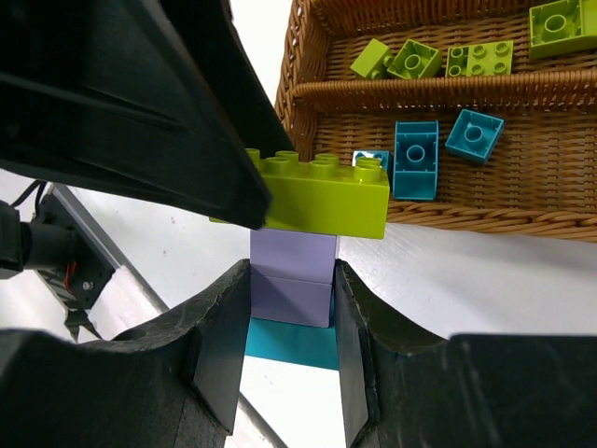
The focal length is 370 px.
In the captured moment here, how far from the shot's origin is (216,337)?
89mm

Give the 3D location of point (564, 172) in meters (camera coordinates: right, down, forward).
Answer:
(0.194, -0.037, 0.271)

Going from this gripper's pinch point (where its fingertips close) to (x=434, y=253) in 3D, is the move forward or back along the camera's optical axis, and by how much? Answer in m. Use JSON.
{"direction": "forward", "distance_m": 0.162}

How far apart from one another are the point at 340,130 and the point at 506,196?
0.157 metres

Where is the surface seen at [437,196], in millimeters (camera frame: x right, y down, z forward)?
(111, -21, 306)

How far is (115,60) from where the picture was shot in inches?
3.63

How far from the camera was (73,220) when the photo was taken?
0.514 m

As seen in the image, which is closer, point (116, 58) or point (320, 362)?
point (116, 58)

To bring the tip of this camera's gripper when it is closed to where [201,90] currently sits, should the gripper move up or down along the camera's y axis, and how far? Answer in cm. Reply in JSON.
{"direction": "up", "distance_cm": 5.4}

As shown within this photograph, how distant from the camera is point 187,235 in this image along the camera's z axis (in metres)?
0.435

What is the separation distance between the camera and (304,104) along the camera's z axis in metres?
0.335

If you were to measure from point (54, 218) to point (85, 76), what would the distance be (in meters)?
0.540

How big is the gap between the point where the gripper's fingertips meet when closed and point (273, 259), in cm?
1.3

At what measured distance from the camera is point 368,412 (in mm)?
63

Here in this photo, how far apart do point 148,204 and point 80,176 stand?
1.294ft

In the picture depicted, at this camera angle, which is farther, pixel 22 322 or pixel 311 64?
pixel 22 322

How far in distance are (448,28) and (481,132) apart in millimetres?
107

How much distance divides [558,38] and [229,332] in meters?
0.311

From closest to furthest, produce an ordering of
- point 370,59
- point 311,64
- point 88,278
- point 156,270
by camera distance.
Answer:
point 370,59, point 311,64, point 156,270, point 88,278

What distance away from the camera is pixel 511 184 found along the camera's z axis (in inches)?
11.25

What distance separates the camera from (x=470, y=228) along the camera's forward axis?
9.67 inches

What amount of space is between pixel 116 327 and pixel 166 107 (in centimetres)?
45.3

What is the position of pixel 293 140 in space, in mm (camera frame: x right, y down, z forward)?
(-11, -73, 330)

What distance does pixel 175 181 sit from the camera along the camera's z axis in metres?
0.105

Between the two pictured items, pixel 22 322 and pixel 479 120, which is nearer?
pixel 479 120

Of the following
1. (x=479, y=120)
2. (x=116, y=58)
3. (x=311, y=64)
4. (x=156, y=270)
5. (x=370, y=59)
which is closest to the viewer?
(x=116, y=58)

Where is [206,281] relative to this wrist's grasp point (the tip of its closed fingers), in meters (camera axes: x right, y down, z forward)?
(-0.107, 0.049, 0.266)
